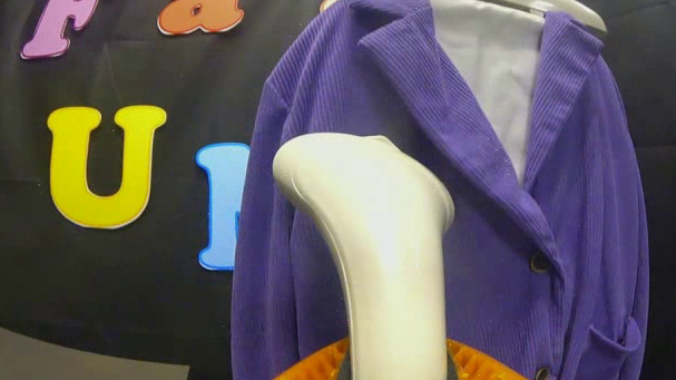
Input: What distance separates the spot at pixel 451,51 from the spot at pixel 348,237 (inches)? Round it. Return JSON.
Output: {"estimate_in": 9}
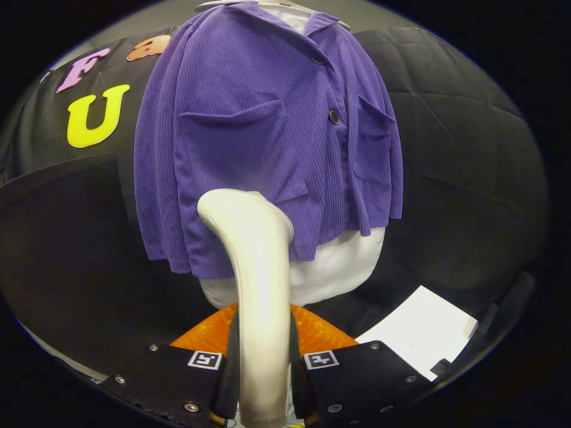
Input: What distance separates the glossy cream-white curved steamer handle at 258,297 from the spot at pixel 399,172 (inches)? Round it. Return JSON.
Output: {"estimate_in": 13}
